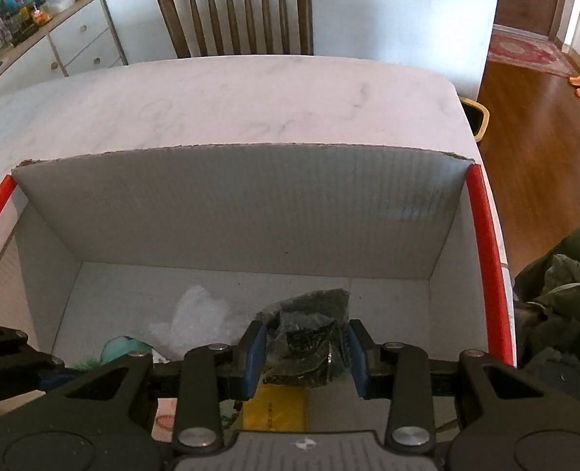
Operator: Find the distance between the surface at x=532, y=78 and the camera. I need it in centimeters.
Robot: 167.0
Operator: Tell me the depth offset from the surface at x=181, y=79 to the surface at x=557, y=52. I need it in centimeters.
Robot: 141.7
Operator: How far apart, point to point, are the surface at x=546, y=62 and the surface at x=157, y=74 in centimeters?
Robot: 246.3
